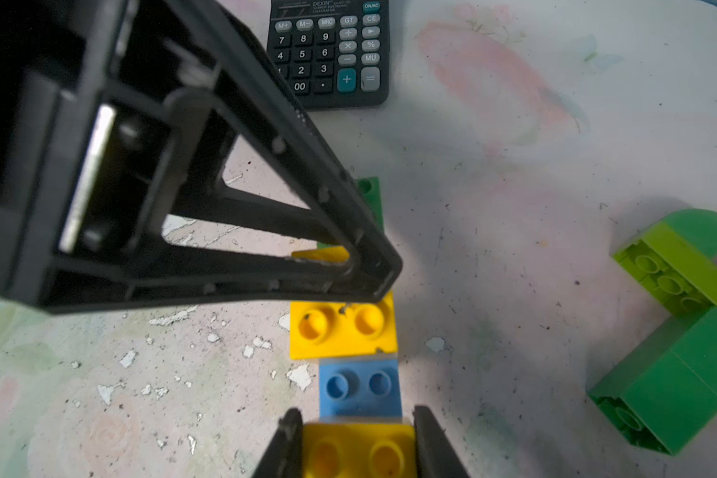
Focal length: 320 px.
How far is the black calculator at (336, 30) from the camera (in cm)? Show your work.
Physical size ≈ 12.0 cm
Edge pixels: (268, 31), (388, 30)
Apparent size = √((388 - 268)² + (31 - 30)²) = 120 px
Depth = focal length · physical size / apparent size = 320 · 12.0 / 120 = 32.0 cm
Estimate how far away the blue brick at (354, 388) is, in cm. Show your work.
Physical size ≈ 2.6 cm
Edge pixels: (319, 389), (399, 388)
Apparent size = √((399 - 319)² + (389 - 388)²) = 80 px
Depth = focal length · physical size / apparent size = 320 · 2.6 / 80 = 10.4 cm
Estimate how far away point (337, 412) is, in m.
0.102
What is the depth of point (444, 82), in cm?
30.6
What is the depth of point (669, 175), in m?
0.250
